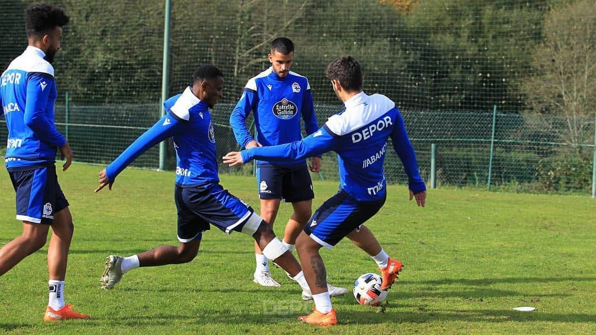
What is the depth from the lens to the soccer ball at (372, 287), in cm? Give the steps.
Edge pixels: (353, 291), (387, 291)
Physical span across the line of sight ≈ 28.7 cm
Span in pixels = 387 - 353 = 34 px
Focal length ≈ 1420 px
Depth = focal length × physical span / span in pixels = 1420 × 28.7 / 34 = 1198.6 cm
